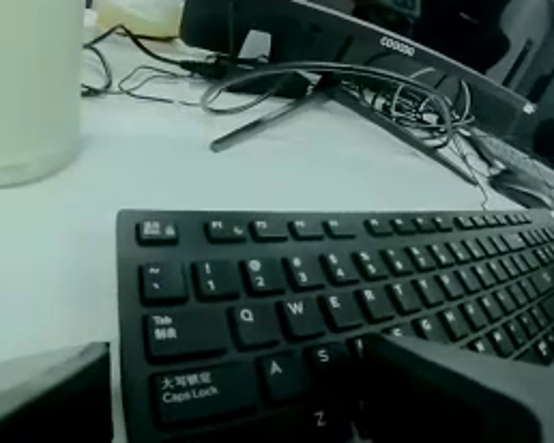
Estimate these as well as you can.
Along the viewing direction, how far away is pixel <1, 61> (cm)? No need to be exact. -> Depth: 9 centimetres.
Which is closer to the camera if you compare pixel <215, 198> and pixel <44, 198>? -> Going with pixel <44, 198>.
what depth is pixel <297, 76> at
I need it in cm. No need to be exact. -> Close to 37 centimetres.
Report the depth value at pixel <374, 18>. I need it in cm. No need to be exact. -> 26 centimetres, roughly.
